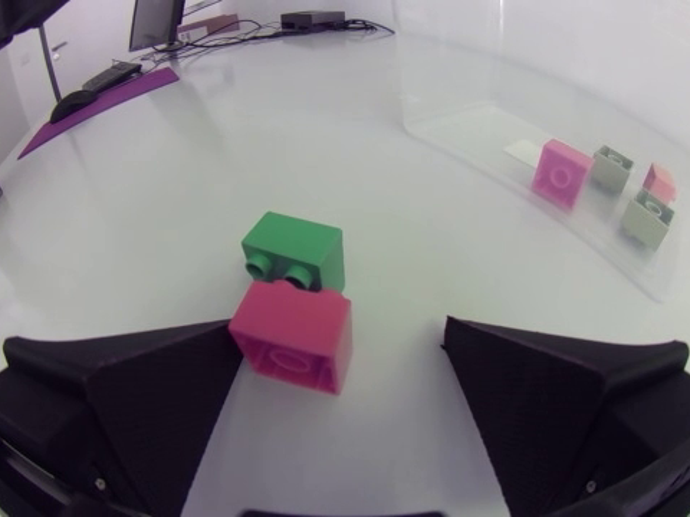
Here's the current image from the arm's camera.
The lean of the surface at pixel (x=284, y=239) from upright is 88 deg.
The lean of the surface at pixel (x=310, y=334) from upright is 88 deg.
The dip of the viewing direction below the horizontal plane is 46 deg.
